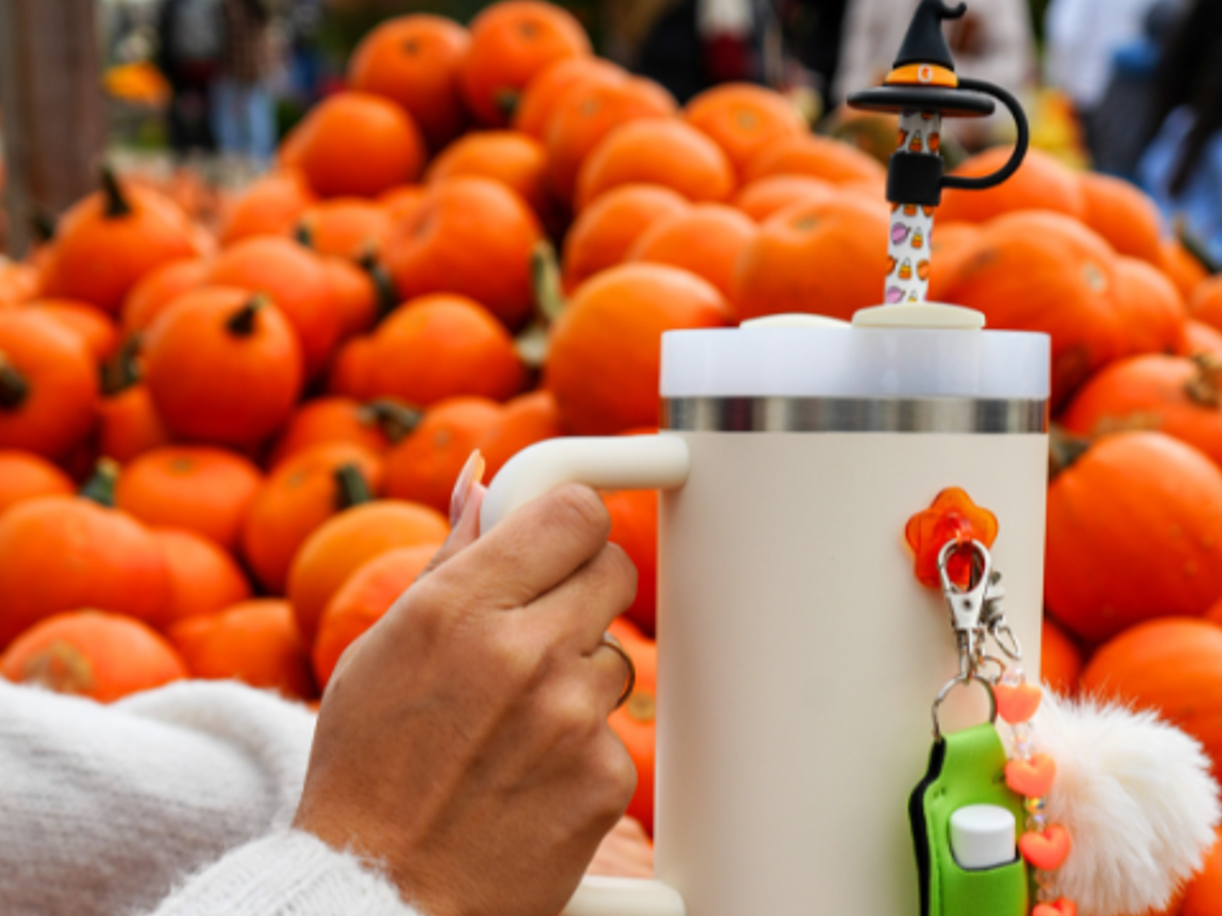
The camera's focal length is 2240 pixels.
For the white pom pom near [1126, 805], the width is 5.6cm.
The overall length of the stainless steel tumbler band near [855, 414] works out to 9.7cm.
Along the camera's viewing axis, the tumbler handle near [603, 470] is 59.5cm out.
